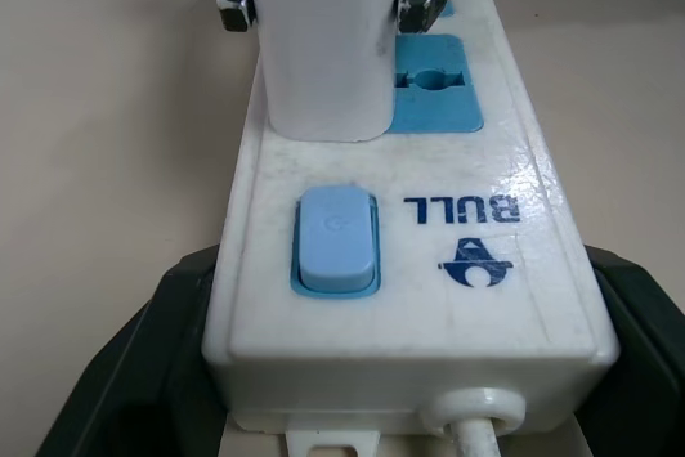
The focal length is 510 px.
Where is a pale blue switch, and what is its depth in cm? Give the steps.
Location: (335, 246)
Endpoints: (299, 239), (374, 239)
Span in pixels = 374 − 299 = 75 px
Physical span ≈ 1.1 cm
Depth = focal length × physical span ÷ span in pixels = 510 × 1.1 ÷ 75 = 7.5 cm
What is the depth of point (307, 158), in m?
0.091
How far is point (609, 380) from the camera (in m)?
0.071
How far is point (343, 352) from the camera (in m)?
0.067
